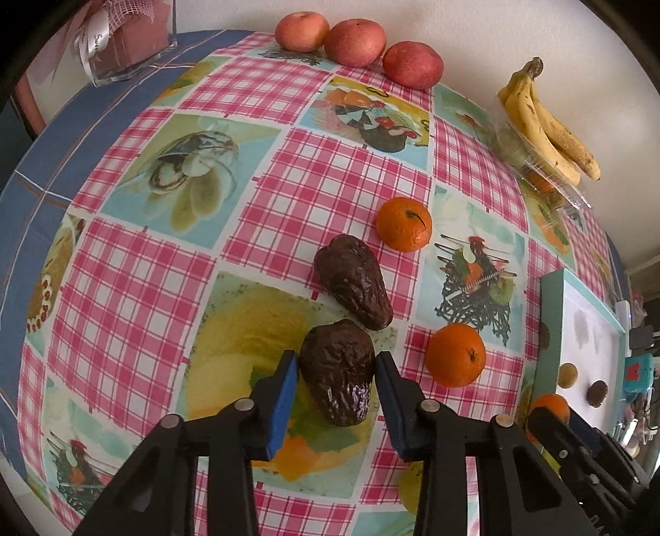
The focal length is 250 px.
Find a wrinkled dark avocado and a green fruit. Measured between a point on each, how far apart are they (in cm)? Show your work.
Wrinkled dark avocado: pixel (347, 266), depth ≈ 12.3 cm
Green fruit: pixel (411, 479), depth ≈ 10.9 cm
Difference across the image ≈ 12.4 cm
Depth difference = 12.3 - 10.9 = 1.4 cm
Distance = sqrt(difference across the image^2 + depth difference^2) = sqrt(12.4^2 + 1.4^2) = 12.5 cm
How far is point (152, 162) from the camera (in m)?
0.144
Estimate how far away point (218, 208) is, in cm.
14.8
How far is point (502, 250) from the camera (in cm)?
19.1
